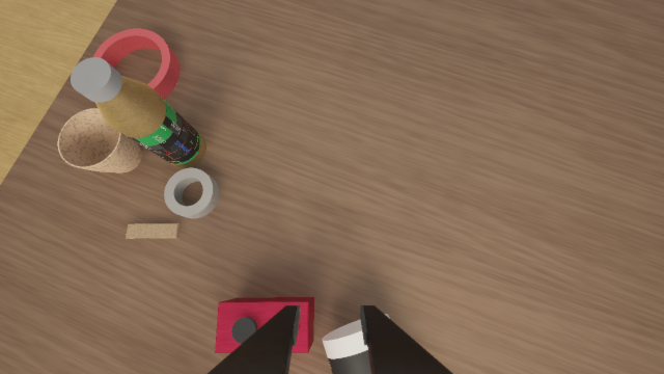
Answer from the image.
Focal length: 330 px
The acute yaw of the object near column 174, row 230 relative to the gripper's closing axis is 0°.
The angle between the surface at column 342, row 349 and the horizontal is 29°.
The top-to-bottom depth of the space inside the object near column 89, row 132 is 5 cm.
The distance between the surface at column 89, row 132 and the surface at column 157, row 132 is 13 cm.
